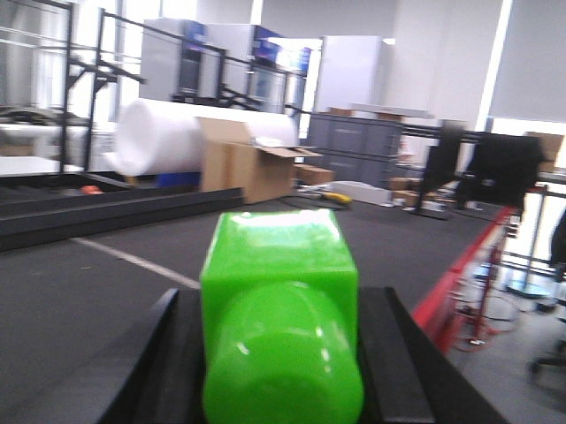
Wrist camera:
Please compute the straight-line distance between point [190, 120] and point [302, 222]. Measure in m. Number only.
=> 1.9
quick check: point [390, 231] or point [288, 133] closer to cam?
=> point [390, 231]
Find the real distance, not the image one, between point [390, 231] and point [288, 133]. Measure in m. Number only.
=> 1.0
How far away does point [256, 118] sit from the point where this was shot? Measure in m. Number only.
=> 2.3
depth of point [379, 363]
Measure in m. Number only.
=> 0.1
